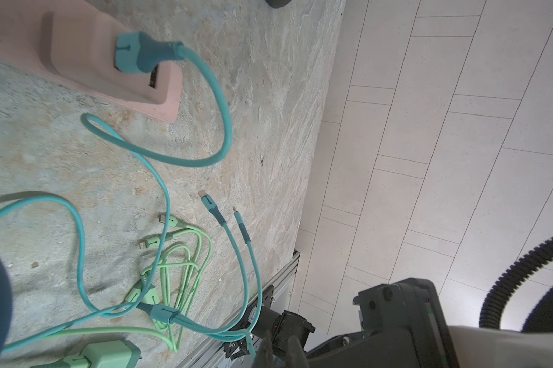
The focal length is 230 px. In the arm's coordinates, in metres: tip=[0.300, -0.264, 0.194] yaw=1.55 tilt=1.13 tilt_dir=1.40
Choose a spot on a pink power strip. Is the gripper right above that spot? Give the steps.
Pink power strip: pixel (14, 47)
Where the gripper would land: (48, 226)
Gap right in the image ≈ 0.019 m (measured parallel to the ground, though from here the point appears left of the landing spot)
Gap up in the image ≈ 0.095 m
Image right, in the arm's axes = (cos(yaw), sin(yaw)) = (cos(1.55), sin(1.55)) = (0.021, 1.000)
Image up, in the arm's axes = (-sin(yaw), cos(yaw)) = (-1.000, 0.021)
Move = gap right × image right + gap up × image up = 0.019 × (0.021, 1.000) + 0.095 × (-1.000, 0.021) = (-0.095, 0.021) m
Goal = tip + move = (0.300, -0.264) + (-0.095, 0.021) = (0.205, -0.243) m
Distance to move = √((-0.095)² + 0.021²) = 0.097 m
Lined up (within 0.02 m)? 0.097 ≥ 0.02, so no
